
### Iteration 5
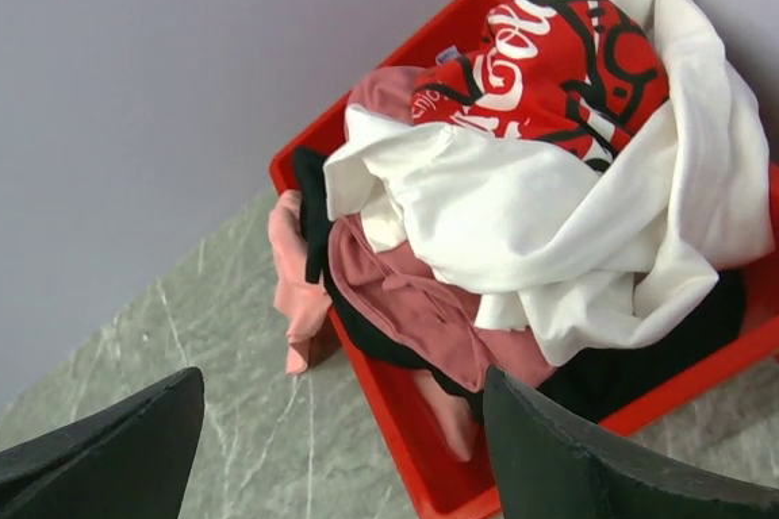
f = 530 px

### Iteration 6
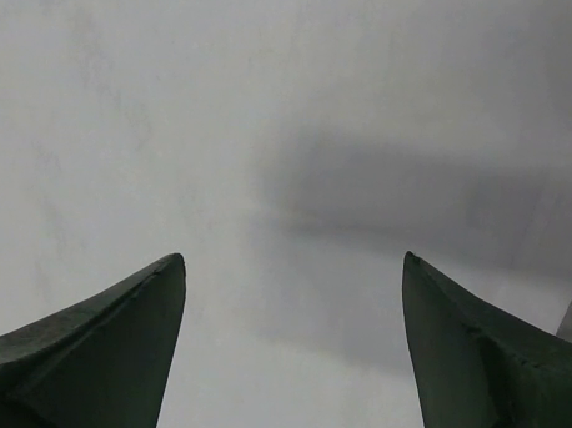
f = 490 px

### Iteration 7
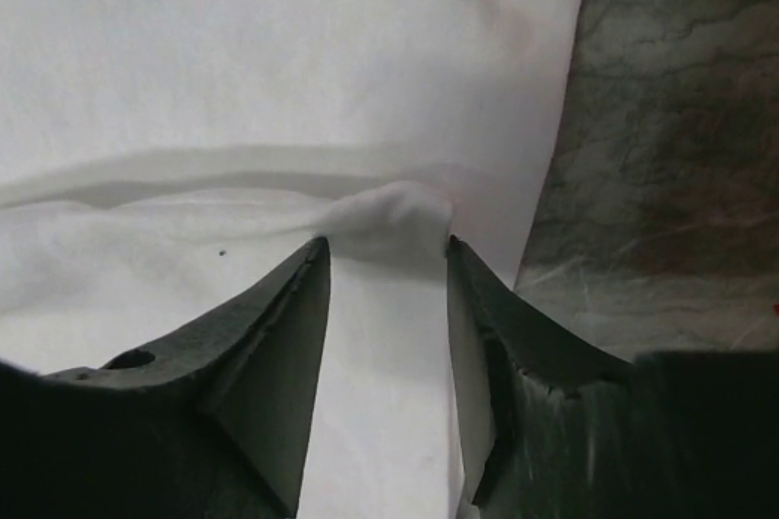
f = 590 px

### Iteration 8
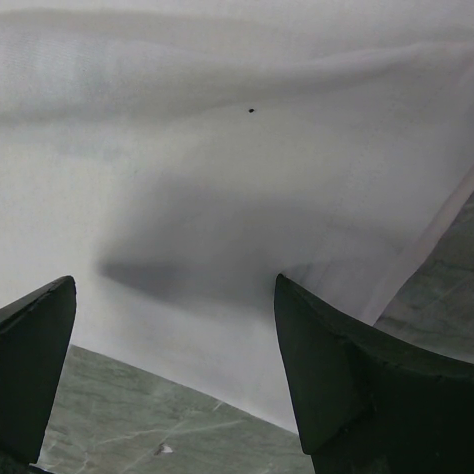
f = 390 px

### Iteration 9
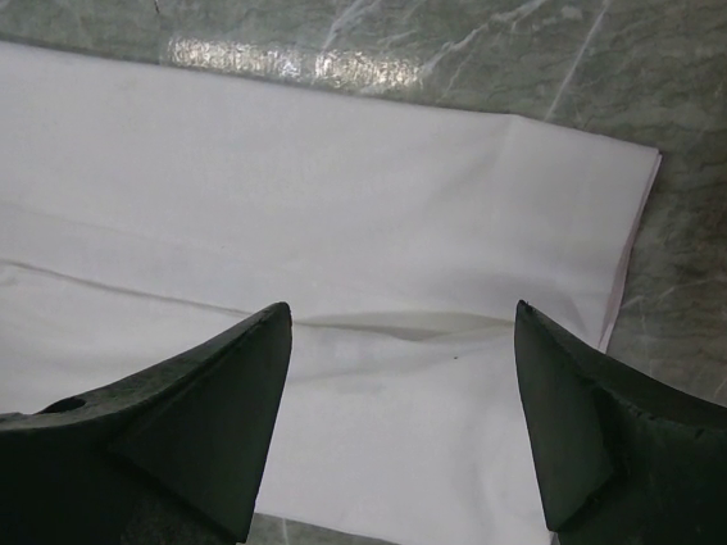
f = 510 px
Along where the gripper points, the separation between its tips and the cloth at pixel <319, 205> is 4 in.
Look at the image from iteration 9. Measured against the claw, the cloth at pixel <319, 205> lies left.
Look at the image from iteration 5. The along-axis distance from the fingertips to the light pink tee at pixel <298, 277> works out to 9 in.
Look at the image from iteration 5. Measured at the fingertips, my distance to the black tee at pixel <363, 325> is 10 in.
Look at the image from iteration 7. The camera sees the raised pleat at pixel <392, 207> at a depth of 6 in.
